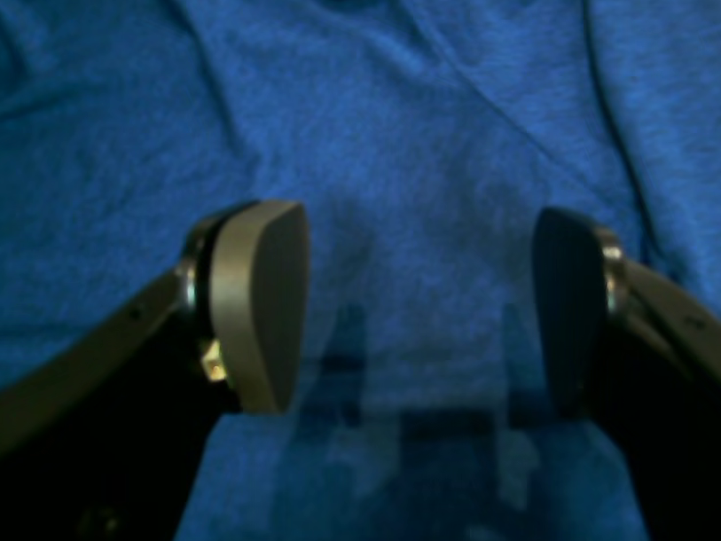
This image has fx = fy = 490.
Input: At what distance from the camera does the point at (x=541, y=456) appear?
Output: 17.4 centimetres
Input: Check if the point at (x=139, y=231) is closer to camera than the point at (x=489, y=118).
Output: No
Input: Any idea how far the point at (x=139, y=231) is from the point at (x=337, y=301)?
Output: 9.7 centimetres
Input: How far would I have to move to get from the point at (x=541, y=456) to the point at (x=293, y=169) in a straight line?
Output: 15.3 centimetres
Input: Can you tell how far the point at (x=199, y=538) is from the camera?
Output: 20.3 centimetres
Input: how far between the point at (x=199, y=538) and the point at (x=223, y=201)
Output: 14.0 centimetres
